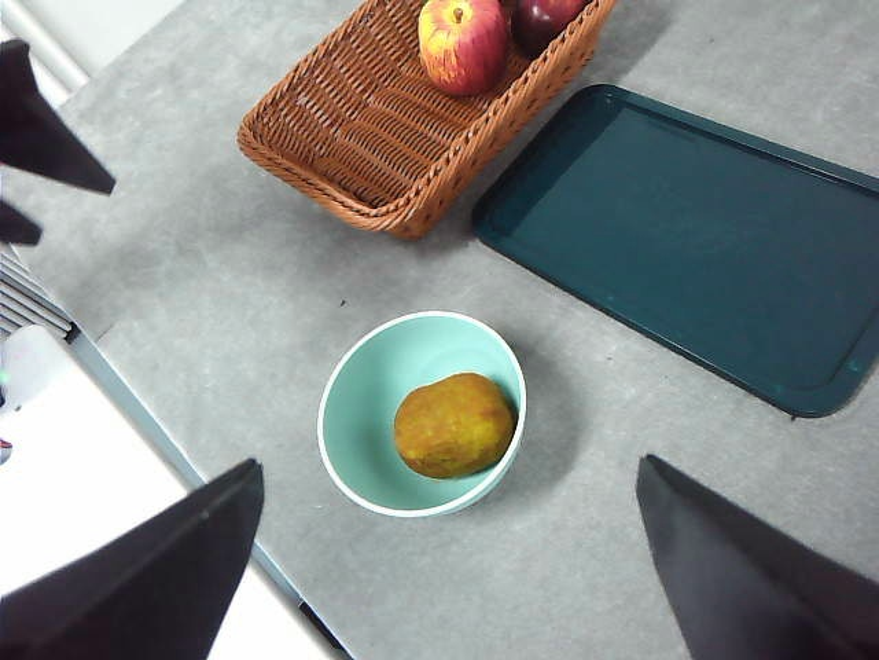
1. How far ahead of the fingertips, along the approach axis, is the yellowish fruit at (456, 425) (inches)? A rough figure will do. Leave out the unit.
8
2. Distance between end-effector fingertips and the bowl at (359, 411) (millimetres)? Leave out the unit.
272
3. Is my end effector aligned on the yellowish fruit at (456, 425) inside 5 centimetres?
no
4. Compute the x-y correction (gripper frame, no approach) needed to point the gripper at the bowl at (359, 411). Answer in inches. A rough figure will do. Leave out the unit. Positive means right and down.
(-2, 5)
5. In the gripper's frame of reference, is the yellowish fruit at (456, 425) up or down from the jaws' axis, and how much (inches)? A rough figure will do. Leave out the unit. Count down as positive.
4
